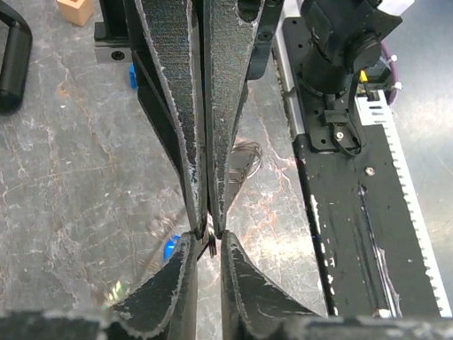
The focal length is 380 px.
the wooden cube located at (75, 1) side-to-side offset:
left 16 cm
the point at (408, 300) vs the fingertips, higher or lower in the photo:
lower
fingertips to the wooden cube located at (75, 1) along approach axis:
40 cm
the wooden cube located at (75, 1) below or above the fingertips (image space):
above
